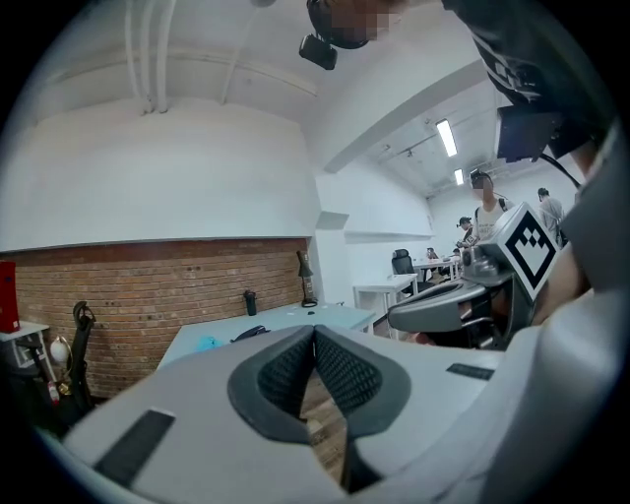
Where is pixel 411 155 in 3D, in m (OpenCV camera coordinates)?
(1.848, -1.810, 2.268)

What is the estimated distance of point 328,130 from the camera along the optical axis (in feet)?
4.411

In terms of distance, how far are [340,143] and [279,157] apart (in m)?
0.645

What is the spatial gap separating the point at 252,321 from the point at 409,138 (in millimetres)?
3472

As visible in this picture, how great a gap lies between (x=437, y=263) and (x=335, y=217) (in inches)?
99.60

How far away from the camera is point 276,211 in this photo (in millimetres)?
1307

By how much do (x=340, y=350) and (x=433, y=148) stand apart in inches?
157.94

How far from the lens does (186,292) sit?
0.907 m

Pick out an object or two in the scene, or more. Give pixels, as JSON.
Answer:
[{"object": "handset", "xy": [250, 335]}]

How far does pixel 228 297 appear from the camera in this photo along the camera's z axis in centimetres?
108.7

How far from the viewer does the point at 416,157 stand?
2.640 m

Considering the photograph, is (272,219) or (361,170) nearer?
(272,219)

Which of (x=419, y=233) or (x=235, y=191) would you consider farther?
(x=419, y=233)

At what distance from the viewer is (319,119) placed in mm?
1427

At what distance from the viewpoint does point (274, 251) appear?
1381mm

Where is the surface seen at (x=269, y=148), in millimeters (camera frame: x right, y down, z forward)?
(-483, -1074, 1361)

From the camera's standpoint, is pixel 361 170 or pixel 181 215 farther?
pixel 361 170

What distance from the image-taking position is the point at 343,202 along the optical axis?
1.530m
